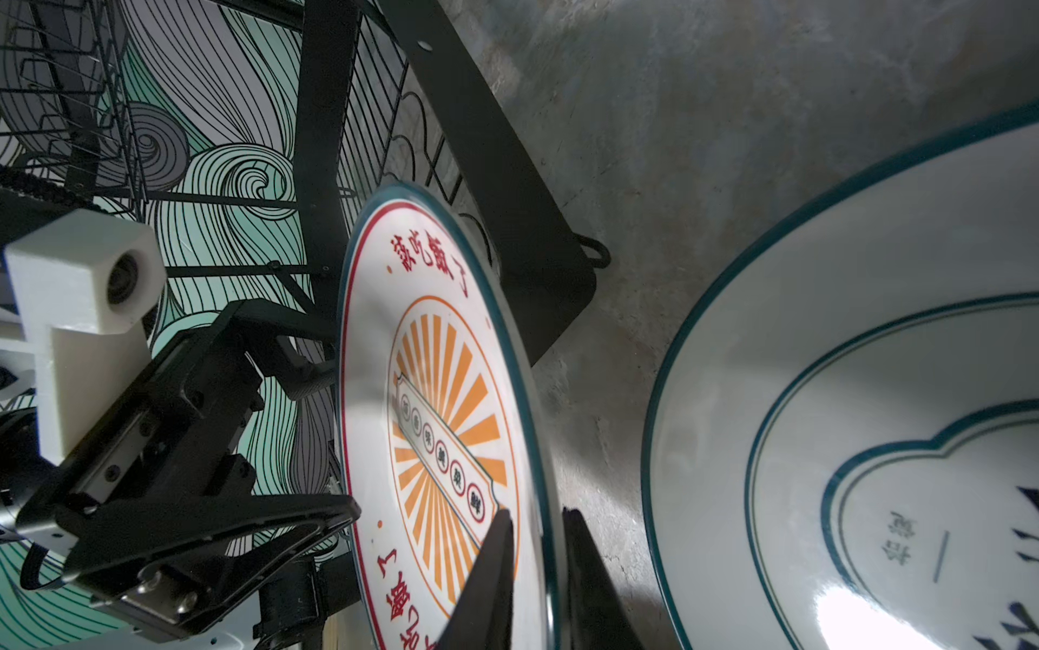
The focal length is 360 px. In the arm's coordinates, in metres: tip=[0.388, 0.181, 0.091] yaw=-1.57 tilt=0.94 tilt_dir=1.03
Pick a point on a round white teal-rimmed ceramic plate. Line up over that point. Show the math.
Round white teal-rimmed ceramic plate: at (842, 441)
Spot straight below the gripper: (694, 447)
Error right in the image ≈ 0.047 m
Error up in the image ≈ 0.015 m
Image right, in the arm's axes = (cos(yaw), sin(yaw)) = (cos(-1.57), sin(-1.57)) = (0.001, -1.000)
Image up, in the arm's axes = (-sin(yaw), cos(yaw)) = (1.000, 0.001)
Move = error right × image right + error up × image up = 0.047 × (0.001, -1.000) + 0.015 × (1.000, 0.001) = (0.015, -0.047) m
New position = tip + move = (0.388, 0.181) + (0.015, -0.047) = (0.403, 0.134) m
Distance to move = √(0.015² + (-0.047)²) = 0.049 m
Lined up before the move (within 0.02 m)? 0.049 ≥ 0.02, so no
